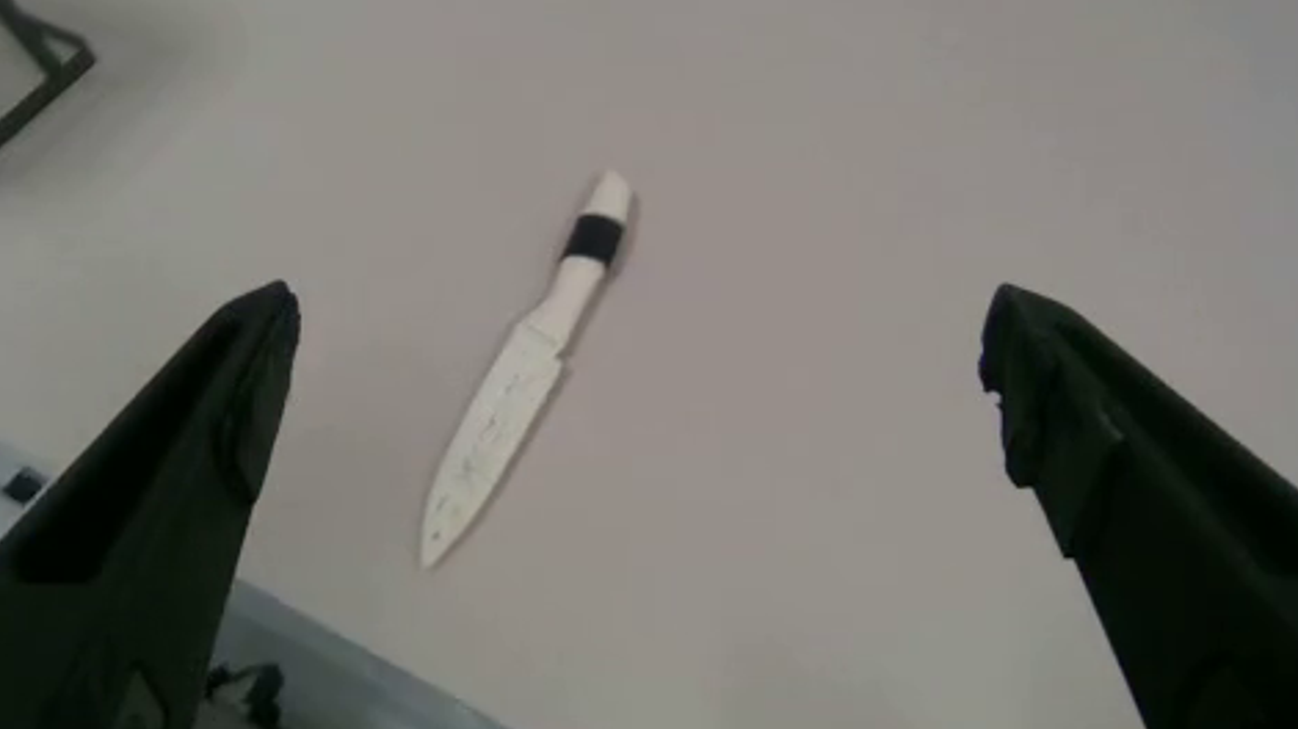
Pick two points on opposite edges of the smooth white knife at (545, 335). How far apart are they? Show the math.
Actual size ≈ 18.2 cm
Endpoints: (420, 554), (630, 190)
Apparent size = sqrt((630 - 420)^2 + (554 - 190)^2) = 420 px
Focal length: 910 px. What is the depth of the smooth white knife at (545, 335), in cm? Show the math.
Depth = focal length * actual size / apparent size = 910 * 18.2 / 420 = 39.4 cm
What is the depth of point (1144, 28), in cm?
44.5
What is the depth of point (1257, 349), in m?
0.374
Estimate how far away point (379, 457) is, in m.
0.373
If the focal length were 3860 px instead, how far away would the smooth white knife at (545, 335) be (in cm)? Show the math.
Depth = focal length * actual size / apparent size = 3860 * 18.2 / 420 = 167.3 cm
